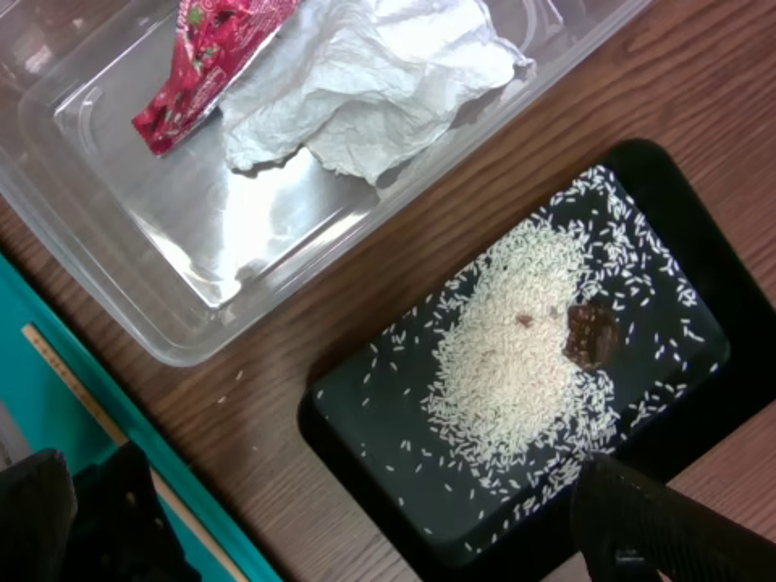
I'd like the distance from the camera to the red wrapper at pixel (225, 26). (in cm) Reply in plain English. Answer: 28.5 centimeters, roughly.
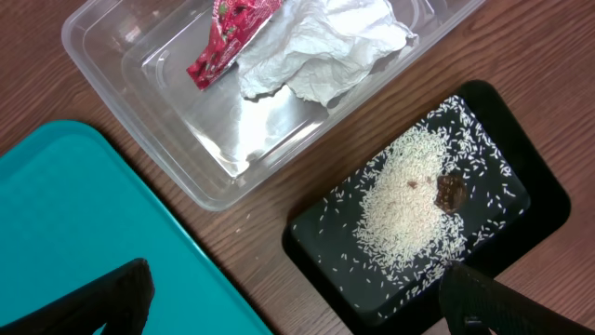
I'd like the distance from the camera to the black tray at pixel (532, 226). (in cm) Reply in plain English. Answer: 34.4 centimeters, roughly.
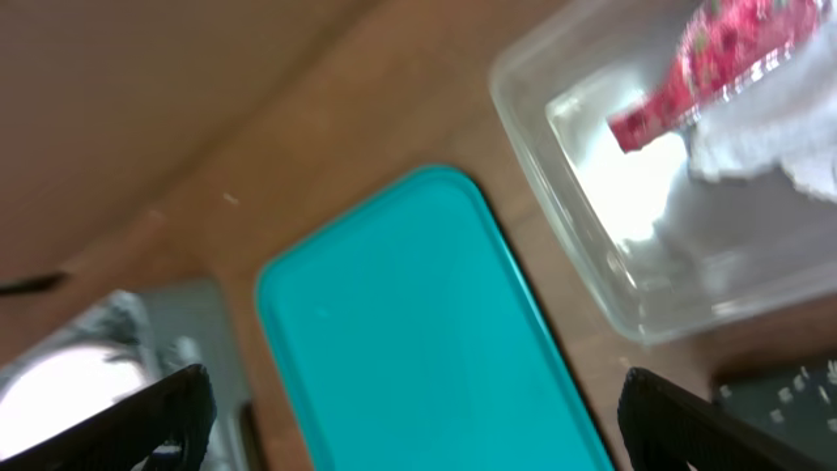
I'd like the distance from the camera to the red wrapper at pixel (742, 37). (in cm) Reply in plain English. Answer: 25.2 centimeters, roughly.
